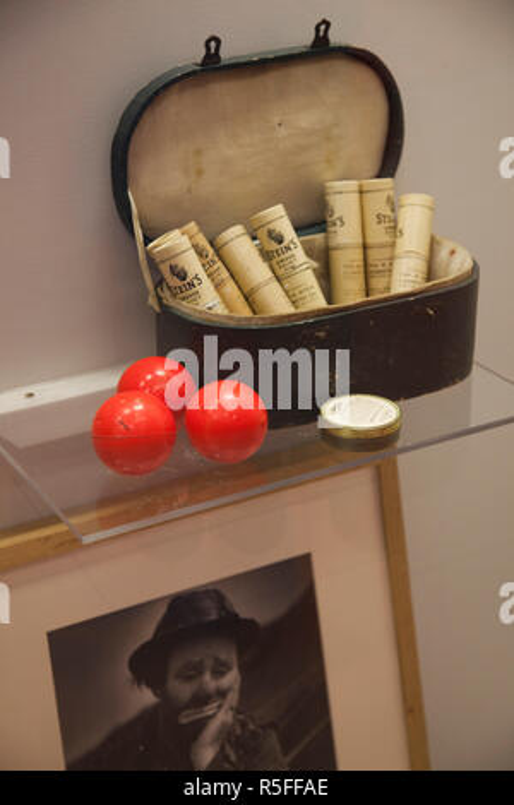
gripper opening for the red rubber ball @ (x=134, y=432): 5 cm.
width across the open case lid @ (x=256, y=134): 20 cm.
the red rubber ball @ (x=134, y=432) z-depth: 84 cm.
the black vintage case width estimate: 21 cm.
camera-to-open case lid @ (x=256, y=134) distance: 93 cm.
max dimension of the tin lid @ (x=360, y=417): 5 cm.
